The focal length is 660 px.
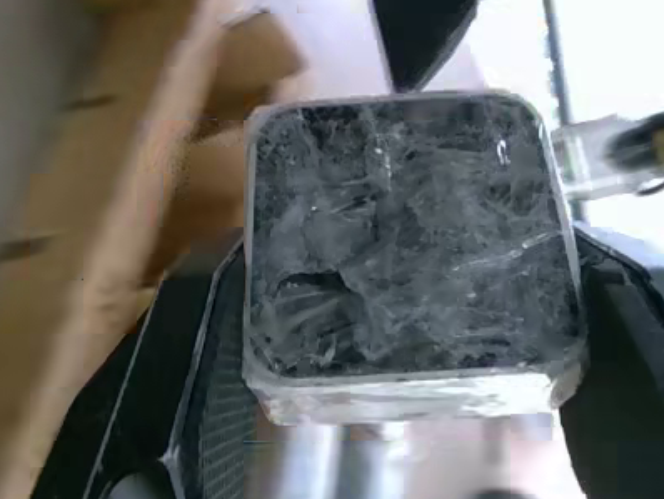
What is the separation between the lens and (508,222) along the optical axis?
8.8 centimetres

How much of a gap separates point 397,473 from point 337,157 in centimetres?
17.4

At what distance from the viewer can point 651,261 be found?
0.080m

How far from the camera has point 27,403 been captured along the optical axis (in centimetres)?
12.6

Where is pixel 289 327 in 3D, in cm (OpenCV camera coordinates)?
(-0.5, 1.0, 8.4)

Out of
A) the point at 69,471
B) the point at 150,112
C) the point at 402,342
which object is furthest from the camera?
the point at 150,112

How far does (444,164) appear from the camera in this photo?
93mm

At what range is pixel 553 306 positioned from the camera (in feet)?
0.271

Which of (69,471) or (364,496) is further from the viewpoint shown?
(364,496)

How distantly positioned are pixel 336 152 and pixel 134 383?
0.044m

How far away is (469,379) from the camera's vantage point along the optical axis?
8.1cm

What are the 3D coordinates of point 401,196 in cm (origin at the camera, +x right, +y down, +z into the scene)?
(1.0, -0.8, 9.2)

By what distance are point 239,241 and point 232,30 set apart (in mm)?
146

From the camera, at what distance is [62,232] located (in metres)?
0.160

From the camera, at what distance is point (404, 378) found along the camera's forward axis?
0.081 meters

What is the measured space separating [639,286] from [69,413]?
0.064 m

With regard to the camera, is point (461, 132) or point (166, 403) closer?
point (166, 403)

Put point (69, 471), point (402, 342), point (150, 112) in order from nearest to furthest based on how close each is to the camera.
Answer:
1. point (69, 471)
2. point (402, 342)
3. point (150, 112)

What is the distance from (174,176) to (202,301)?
10.7cm

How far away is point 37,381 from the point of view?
5.12 inches

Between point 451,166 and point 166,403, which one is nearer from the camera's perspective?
point 166,403

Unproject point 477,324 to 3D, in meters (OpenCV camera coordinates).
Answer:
(0.018, 0.009, 0.083)

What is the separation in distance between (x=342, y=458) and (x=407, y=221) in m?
0.148
